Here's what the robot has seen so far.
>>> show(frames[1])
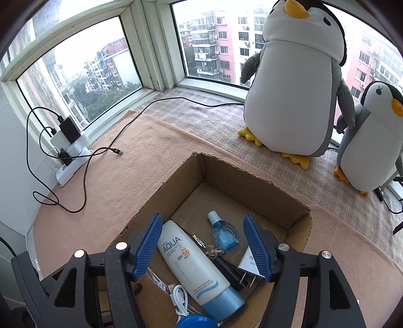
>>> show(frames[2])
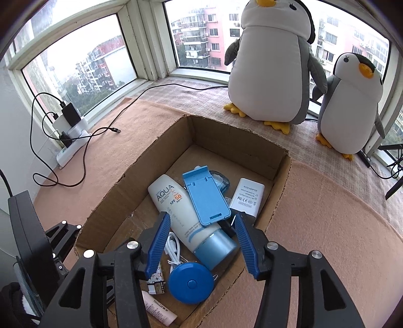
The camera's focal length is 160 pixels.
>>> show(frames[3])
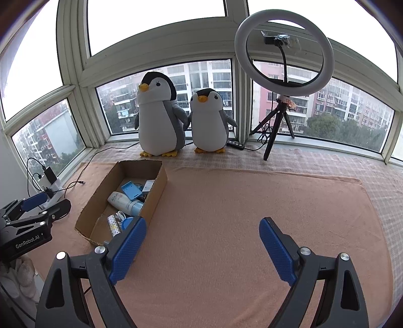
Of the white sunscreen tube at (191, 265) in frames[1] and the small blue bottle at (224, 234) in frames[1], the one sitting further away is the small blue bottle.
